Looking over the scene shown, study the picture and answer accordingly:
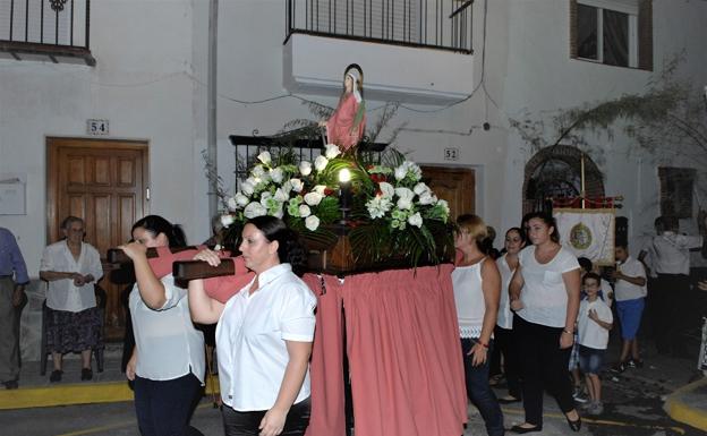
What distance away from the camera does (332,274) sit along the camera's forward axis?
3.34 m

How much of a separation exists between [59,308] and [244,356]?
16.2 feet

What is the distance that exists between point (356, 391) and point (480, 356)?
1.39m

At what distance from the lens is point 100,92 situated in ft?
26.4

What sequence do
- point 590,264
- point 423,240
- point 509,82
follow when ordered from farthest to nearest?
point 509,82 > point 590,264 > point 423,240

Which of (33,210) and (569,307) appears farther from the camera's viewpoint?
(33,210)

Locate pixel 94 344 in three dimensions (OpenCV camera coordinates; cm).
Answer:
(-288, 141, 691)

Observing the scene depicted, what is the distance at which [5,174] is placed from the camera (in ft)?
25.2

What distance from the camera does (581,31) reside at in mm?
11242

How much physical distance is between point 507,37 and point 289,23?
3898 mm

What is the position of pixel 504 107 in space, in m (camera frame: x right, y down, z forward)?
(2.54, -1.86, 10.43)

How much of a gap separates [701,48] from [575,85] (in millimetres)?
3363

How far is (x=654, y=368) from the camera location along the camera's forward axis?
768 centimetres

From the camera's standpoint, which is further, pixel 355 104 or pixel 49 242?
pixel 49 242

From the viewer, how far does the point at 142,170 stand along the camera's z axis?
8344 millimetres

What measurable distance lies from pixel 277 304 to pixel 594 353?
415cm

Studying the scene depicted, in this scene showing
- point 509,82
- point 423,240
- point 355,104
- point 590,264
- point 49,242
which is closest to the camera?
point 423,240

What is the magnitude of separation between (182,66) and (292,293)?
657 cm

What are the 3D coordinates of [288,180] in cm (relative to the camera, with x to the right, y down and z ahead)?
(-39, -22, 372)

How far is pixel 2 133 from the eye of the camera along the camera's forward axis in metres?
7.66

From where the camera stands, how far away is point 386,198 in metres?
3.44

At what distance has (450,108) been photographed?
999 cm

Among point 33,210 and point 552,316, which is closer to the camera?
point 552,316
